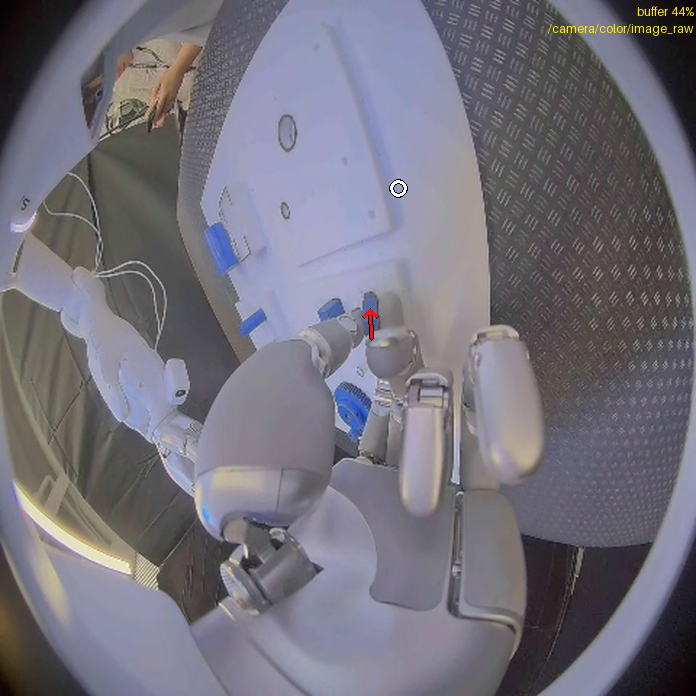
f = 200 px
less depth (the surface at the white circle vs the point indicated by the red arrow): surface at the white circle
